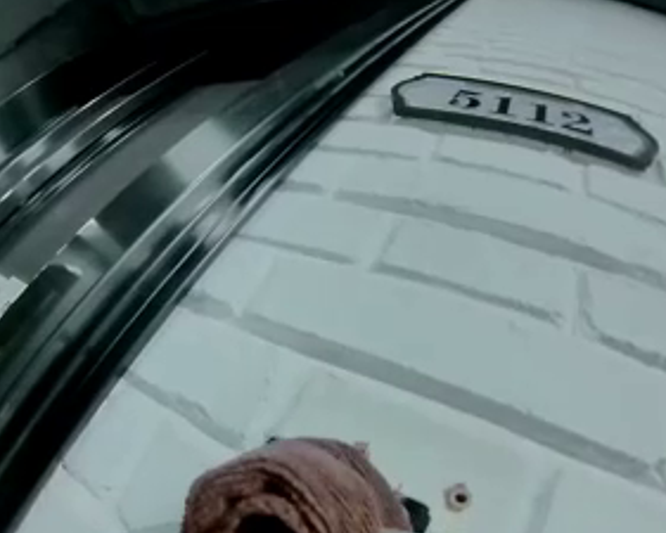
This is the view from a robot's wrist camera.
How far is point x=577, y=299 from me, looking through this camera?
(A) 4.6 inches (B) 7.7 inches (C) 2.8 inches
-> B
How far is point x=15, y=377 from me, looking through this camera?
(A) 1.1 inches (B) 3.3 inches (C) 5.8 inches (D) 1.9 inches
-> C
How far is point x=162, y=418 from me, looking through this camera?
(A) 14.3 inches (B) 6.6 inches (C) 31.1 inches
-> B
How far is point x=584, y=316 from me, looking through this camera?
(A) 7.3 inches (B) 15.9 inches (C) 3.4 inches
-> A
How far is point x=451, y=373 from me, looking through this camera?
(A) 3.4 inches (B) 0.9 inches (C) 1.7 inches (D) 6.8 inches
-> D
